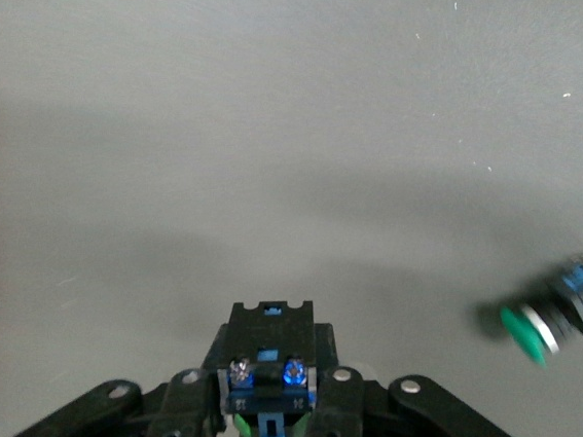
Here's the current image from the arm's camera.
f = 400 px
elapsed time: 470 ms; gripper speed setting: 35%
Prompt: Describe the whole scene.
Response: A black robotic gripper with blue parts and metal screws reaches in from the bottom edge over a plain grey surface. At the right edge, partly cut off, is an object with a green end, a silvery band and a dark body. The rest of the surface is mostly empty, with soft shadows and a few small pale specks.

Prompt: Report the depth value at pixel x=349, y=301.
Response: 28.2 cm

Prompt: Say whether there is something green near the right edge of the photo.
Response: Yes, there is.

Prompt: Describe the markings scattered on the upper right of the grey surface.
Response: Small white specks

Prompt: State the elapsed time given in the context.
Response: 470 ms

Prompt: What is the distance between the camera and pixel x=304, y=224?
Response: 26.6 cm

